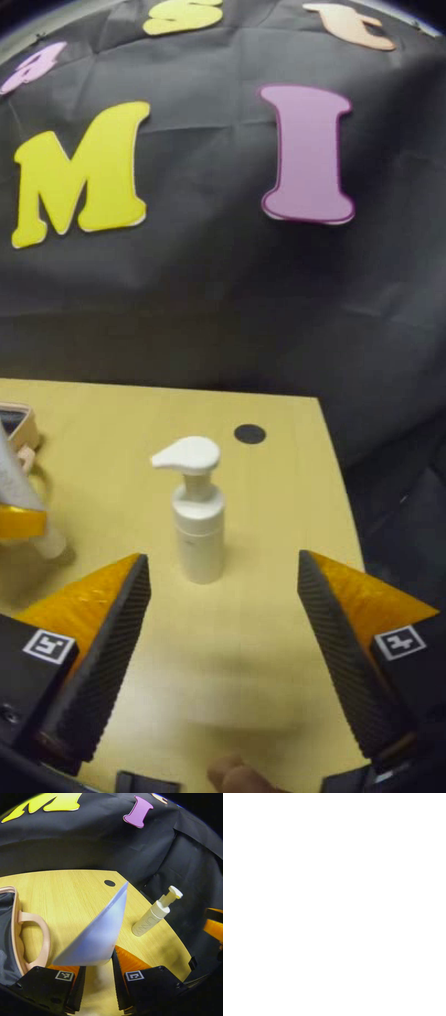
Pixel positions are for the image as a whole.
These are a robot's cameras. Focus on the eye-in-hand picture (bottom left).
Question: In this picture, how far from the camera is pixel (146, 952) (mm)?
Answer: 248 mm or so.

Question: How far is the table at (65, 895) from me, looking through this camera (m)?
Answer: I'd estimate 0.303 m.

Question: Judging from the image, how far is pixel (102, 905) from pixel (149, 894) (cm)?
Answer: ~57.7 cm

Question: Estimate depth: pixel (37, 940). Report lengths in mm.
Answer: It's about 160 mm away.

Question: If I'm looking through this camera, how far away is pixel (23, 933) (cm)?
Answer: Approximately 15.1 cm.

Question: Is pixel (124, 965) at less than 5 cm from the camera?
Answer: no

